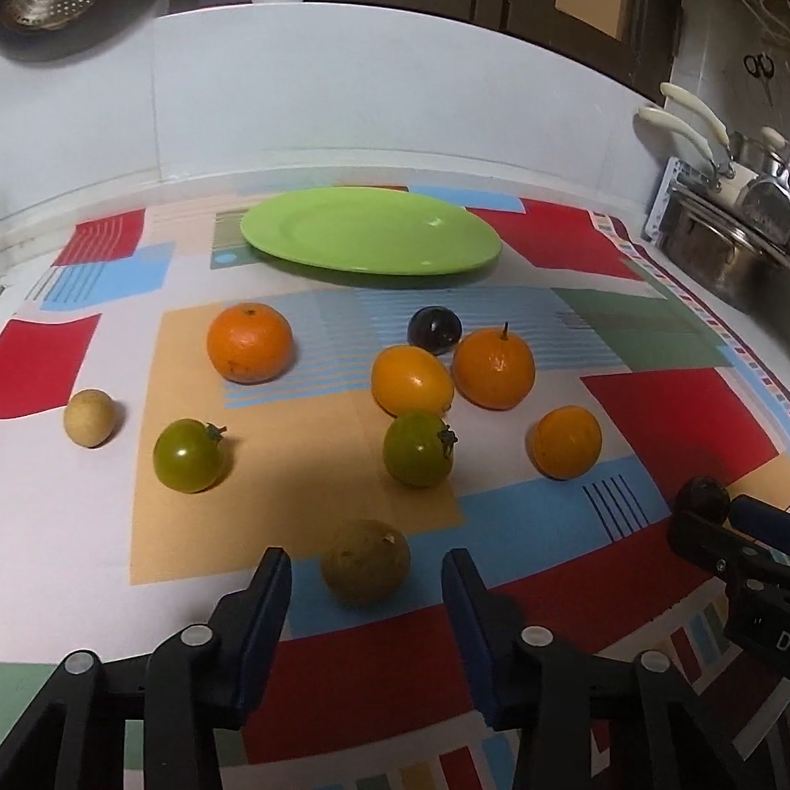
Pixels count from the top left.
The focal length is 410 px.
As the frame is displayed, does the green plate at (387, 232) sit down or up from the brown round fruit at (365, 562)?
Up

The green plate at (387, 232) is where the brown round fruit at (365, 562) needs to go. Does it have to move closer to the camera or farther from the camera?
Farther

Looking at the gripper camera image, is the brown round fruit at (365, 562) narrower than 2 inches? Answer yes or no.
Yes

